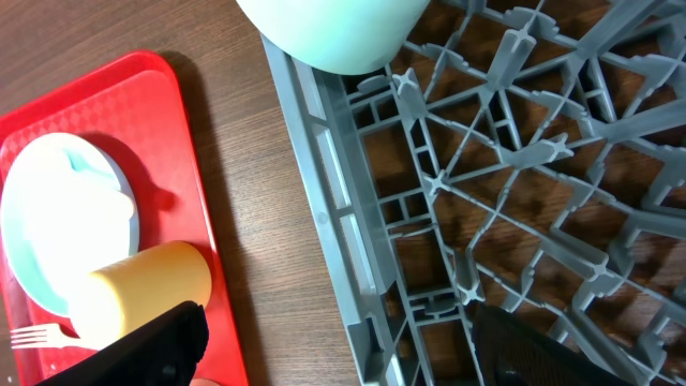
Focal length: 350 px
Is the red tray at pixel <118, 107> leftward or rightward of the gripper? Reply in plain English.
Measured against the claw, the red tray at pixel <118, 107> lies left.
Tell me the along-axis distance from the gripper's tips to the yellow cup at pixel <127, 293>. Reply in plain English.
The fingertips would come level with the yellow cup at pixel <127, 293> after a forward move of 4.7 in.
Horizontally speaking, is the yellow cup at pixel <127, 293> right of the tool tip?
No
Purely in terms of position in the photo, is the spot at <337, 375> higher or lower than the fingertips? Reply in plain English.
The spot at <337, 375> is lower in the photo.
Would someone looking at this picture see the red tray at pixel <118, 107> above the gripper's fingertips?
Yes.
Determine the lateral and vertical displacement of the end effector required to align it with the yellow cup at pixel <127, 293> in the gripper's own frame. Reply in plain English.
The sideways and vertical offset from the gripper's axis to the yellow cup at pixel <127, 293> is 6.0 in left and 3.8 in down.
